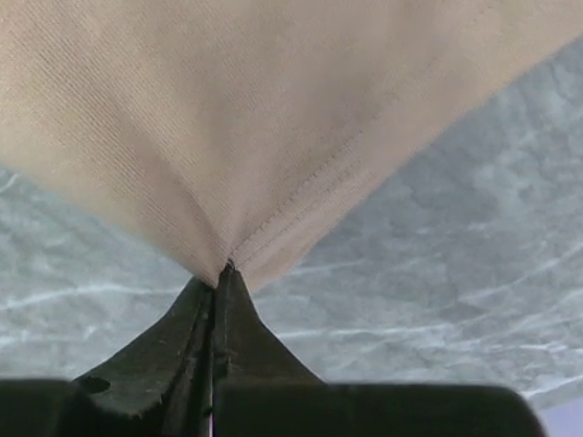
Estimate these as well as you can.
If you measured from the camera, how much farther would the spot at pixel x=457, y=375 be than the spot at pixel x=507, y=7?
15.6 cm
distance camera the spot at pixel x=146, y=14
11.5 cm
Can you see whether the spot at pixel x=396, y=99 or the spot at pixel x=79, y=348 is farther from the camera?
The spot at pixel x=79, y=348
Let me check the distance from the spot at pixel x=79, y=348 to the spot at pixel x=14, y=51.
13.8 cm
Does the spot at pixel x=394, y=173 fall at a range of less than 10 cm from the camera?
Nope
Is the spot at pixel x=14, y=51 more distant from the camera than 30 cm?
Nope
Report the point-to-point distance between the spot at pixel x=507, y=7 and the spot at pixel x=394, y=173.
5.7 cm
